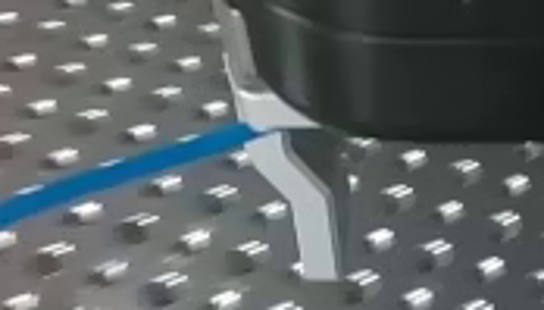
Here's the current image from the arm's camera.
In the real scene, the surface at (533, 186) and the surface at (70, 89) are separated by 12.8 cm, point to point.
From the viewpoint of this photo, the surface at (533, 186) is 24.0 cm away.
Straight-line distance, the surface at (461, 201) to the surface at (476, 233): 1.1 cm.
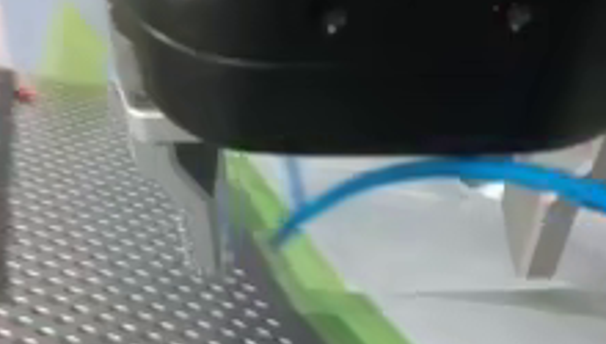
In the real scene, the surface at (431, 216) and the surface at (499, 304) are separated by 16.8 cm, point to point.
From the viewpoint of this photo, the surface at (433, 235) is 65.1 cm away.
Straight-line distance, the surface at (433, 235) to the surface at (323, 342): 22.7 cm.
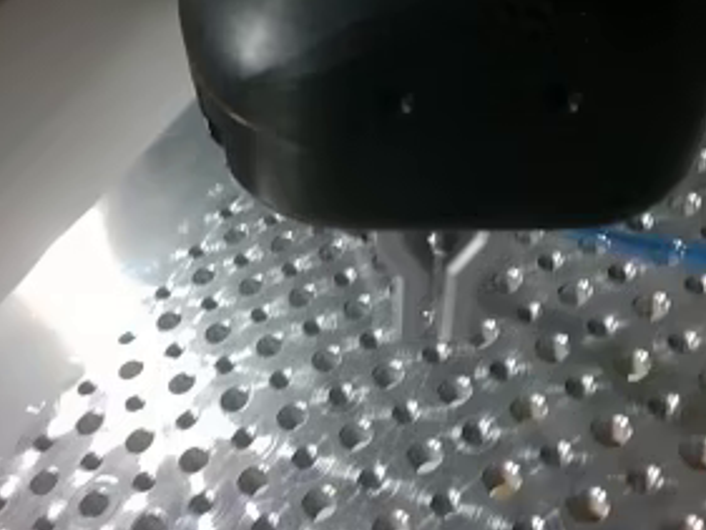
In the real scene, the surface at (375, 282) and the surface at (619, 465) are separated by 9.2 cm, point to point.
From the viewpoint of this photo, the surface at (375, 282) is 23.5 cm away.
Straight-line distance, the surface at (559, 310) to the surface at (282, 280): 8.9 cm.
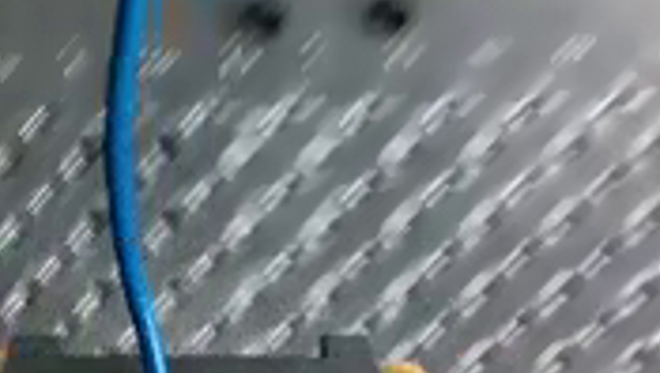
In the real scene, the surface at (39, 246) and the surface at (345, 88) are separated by 8.8 cm, point to point.
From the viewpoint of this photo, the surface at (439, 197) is 29.2 cm away.
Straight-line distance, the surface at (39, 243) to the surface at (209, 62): 6.5 cm.
